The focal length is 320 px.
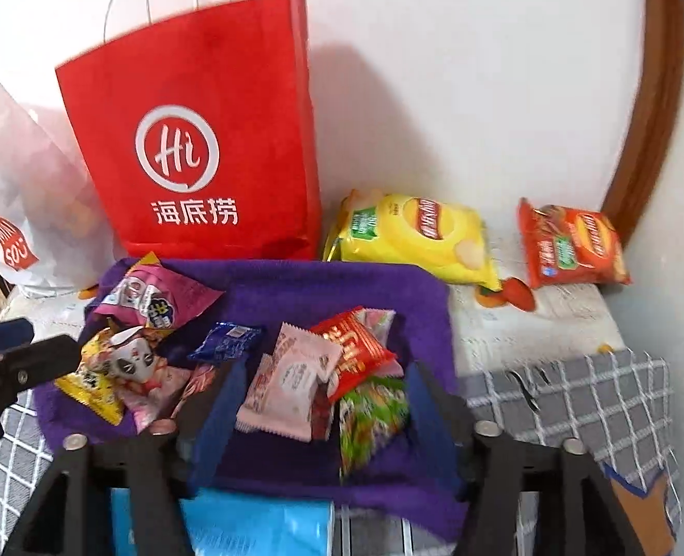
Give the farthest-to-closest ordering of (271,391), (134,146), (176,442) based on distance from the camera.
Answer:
(134,146) → (271,391) → (176,442)

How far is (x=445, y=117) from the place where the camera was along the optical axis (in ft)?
1.06

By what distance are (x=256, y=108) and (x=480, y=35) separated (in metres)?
0.26

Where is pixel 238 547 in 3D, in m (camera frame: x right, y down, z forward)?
(-0.052, 0.141, 0.115)

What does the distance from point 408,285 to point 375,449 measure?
151 millimetres

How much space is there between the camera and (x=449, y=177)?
37.5cm

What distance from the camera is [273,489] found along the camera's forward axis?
6.29 inches

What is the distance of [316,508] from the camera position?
0.14m

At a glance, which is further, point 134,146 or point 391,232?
point 391,232

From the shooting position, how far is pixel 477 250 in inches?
12.82

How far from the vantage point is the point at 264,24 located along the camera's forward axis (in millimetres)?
154

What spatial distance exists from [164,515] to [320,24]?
0.37 metres

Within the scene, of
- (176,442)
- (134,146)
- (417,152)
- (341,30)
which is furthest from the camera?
(417,152)

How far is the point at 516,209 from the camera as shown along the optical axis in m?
0.40

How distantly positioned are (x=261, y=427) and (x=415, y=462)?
0.343ft

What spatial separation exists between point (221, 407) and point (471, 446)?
68 millimetres

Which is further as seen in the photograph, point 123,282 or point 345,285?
point 345,285

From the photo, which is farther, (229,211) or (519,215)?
(519,215)

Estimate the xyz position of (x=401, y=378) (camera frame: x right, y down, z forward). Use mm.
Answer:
(46, 76, 231)

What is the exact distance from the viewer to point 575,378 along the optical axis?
0.780 feet

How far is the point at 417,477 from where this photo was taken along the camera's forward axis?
169mm

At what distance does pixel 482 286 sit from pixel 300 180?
228 mm

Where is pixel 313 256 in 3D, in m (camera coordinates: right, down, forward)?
(-0.028, -0.021, 0.314)
